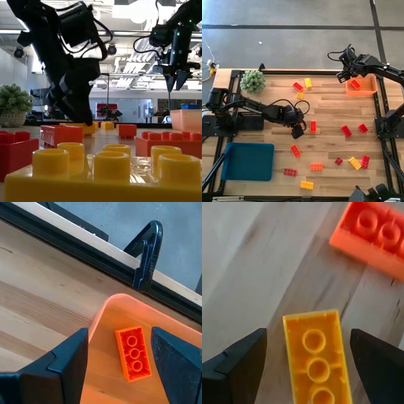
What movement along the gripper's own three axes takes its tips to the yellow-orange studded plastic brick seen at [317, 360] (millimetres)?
Right: 2 millimetres; down: 7 millimetres; back: 11 millimetres.
